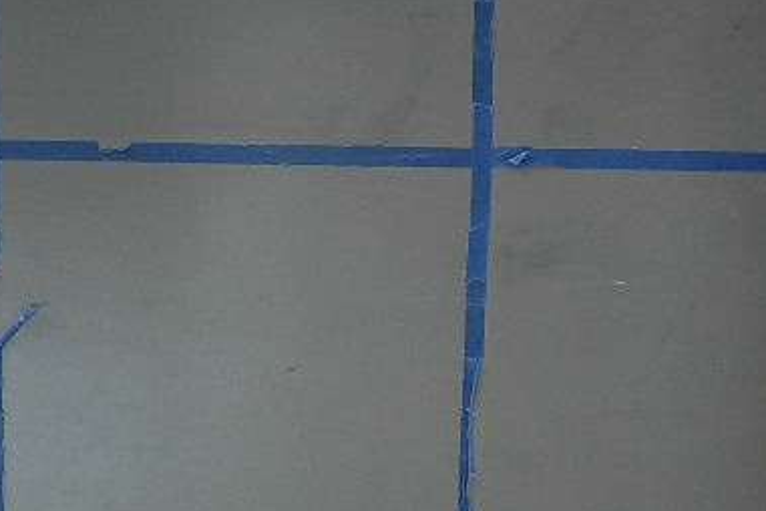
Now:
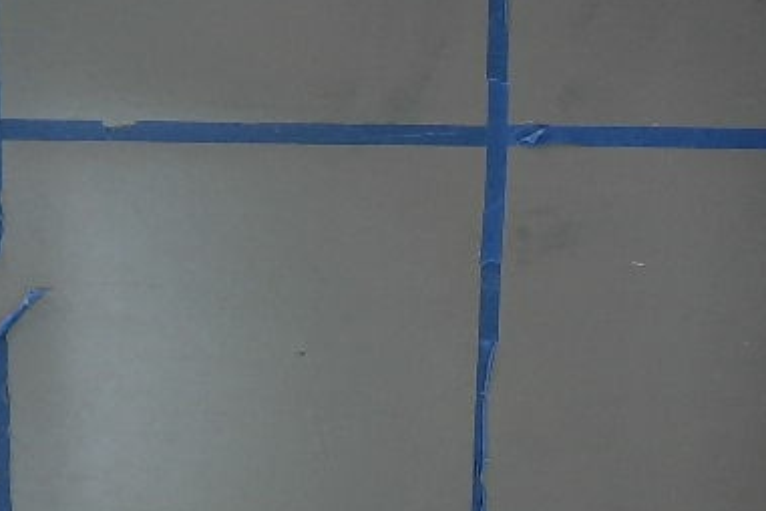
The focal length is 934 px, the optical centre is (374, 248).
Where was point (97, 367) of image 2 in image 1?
[90, 383]
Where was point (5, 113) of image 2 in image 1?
[2, 135]
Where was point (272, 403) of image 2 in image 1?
[262, 418]
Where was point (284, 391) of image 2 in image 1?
[274, 406]
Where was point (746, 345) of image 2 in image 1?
[725, 362]
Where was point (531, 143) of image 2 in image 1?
[515, 165]
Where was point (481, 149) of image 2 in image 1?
[466, 171]
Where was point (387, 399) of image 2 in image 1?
[374, 414]
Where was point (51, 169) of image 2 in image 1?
[47, 189]
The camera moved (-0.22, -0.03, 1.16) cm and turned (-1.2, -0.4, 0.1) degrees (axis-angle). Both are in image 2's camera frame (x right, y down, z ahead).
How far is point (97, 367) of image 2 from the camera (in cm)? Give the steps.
Match in image 1: (90, 383)
Lens distortion: small
Without the rotation = (90, 383) rotated by (1.2, 0.4, -0.1) degrees = (98, 363)
Disparity in y = 363 - 367 = -4 px, too small to triangulate
Depth ≈ 46.3 cm
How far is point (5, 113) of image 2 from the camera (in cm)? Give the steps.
Match in image 1: (2, 135)
Lens distortion: small
Without the rotation = (2, 135) rotated by (1.2, 0.4, -0.1) degrees = (8, 116)
Disparity in x = 8 - 5 = 3 px, too small to triangulate
Depth ≈ 44.5 cm
